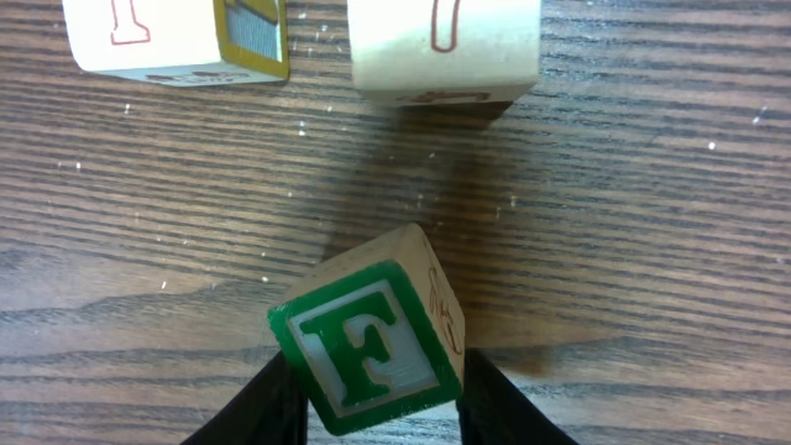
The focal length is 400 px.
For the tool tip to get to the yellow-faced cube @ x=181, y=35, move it 3.7cm to the left, 7.2cm up and 0.6cm forward.
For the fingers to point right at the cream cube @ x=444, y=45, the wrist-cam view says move up.
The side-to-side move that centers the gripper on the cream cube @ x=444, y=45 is 0.8cm to the right.
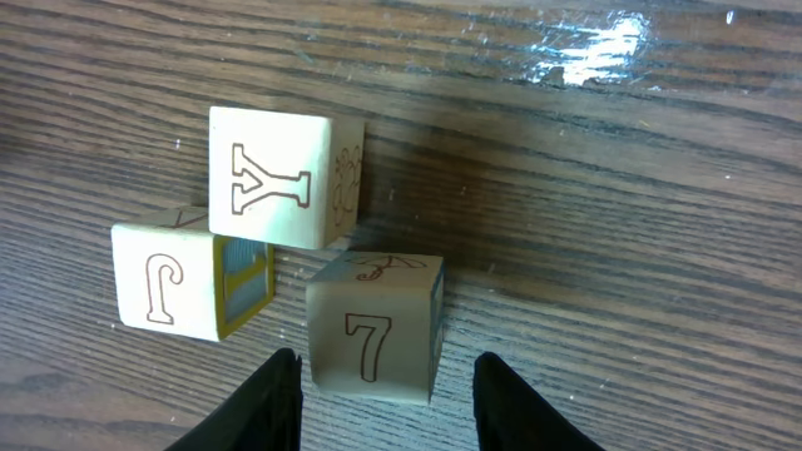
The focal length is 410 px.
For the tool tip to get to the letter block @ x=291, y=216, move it 2.4cm to the left, 3.4cm up and 1.4cm forward.
